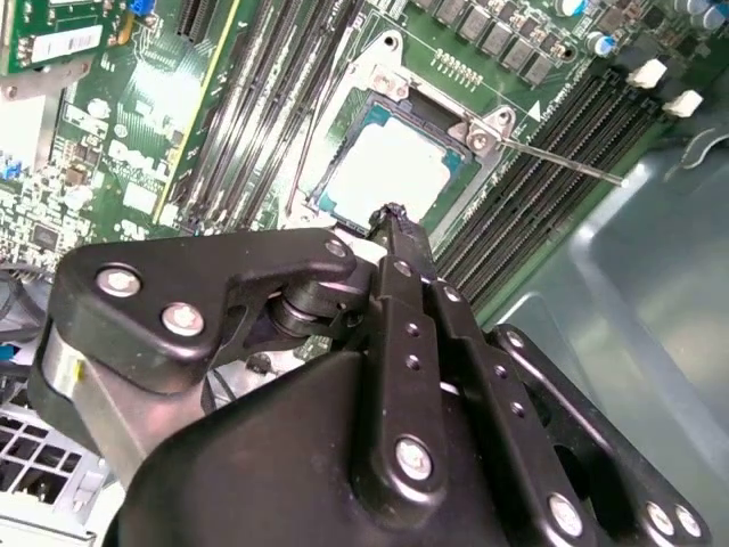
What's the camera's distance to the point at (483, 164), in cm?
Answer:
Close to 20 centimetres.
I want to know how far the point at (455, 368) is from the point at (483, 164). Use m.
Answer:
approx 0.13 metres
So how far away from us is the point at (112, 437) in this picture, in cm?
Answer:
I'd estimate 6 centimetres.
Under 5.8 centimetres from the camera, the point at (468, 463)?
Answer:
no
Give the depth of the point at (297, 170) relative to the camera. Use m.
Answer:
Around 0.20 metres.
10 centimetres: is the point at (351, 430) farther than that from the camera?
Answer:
no
